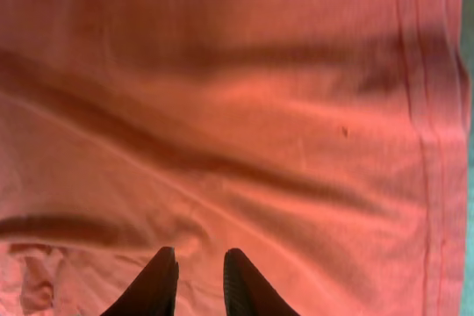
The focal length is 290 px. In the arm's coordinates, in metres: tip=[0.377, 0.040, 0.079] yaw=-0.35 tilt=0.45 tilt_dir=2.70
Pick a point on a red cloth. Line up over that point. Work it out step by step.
Red cloth: at (204, 127)
Where the gripper would land: (263, 166)
Error right in the image ≈ -0.038 m
Error up in the image ≈ 0.018 m
Image right, in the arm's axes = (cos(yaw), sin(yaw)) = (cos(-0.35), sin(-0.35)) = (0.939, -0.343)
Image up, in the arm's axes = (-sin(yaw), cos(yaw)) = (0.343, 0.939)
Move = error right · image right + error up · image up = -0.038 · (0.939, -0.343) + 0.018 · (0.343, 0.939) = (-0.030, 0.030) m
Target = tip + move = (0.377, 0.040) + (-0.030, 0.030) = (0.347, 0.070) m
Distance to move = √((-0.030)² + 0.030²) = 0.042 m
Lined up already (within 0.02 m)? 0.042 ≥ 0.02, so no
